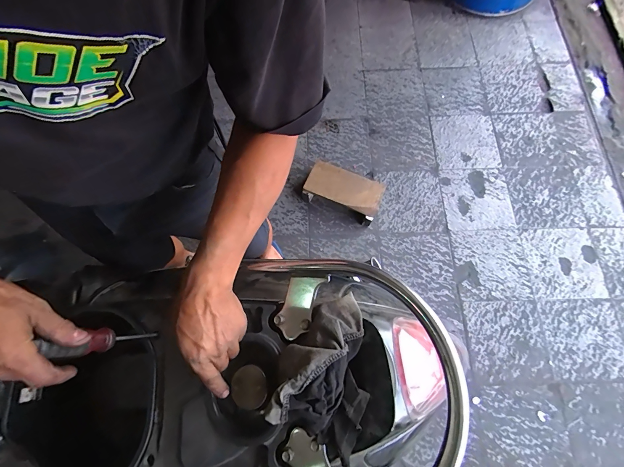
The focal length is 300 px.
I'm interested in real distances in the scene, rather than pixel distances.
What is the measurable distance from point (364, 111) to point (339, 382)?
1.353 meters

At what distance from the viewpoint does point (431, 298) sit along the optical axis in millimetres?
1166

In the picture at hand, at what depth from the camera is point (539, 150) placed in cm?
132.5

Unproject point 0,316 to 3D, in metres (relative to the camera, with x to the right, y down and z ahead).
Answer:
(-0.284, 0.075, 0.273)

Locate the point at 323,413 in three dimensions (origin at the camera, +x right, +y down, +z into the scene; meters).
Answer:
(0.014, 0.208, 0.347)

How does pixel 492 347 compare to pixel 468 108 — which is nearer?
pixel 492 347

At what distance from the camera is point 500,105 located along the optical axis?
141.8 centimetres

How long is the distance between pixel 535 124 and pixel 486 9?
771mm

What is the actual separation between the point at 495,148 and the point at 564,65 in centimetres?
64.0

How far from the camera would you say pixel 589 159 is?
50.95 inches

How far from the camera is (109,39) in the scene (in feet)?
0.637

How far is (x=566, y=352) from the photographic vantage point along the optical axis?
42.87 inches

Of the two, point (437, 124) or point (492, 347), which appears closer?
point (492, 347)

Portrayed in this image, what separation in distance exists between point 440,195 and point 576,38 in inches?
49.39

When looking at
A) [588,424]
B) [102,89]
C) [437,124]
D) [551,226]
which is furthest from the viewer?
[437,124]

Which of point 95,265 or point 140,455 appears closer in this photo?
point 140,455

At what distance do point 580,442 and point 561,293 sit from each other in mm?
499

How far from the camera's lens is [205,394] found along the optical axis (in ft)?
1.375

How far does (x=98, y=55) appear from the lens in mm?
202

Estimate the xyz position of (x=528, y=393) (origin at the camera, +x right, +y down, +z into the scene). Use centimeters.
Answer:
(76.3, 56.6, 105.7)

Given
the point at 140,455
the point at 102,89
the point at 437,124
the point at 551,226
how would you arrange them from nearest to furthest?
the point at 102,89 → the point at 140,455 → the point at 551,226 → the point at 437,124

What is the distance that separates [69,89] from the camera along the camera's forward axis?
21.4 cm

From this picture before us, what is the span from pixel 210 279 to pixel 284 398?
164mm
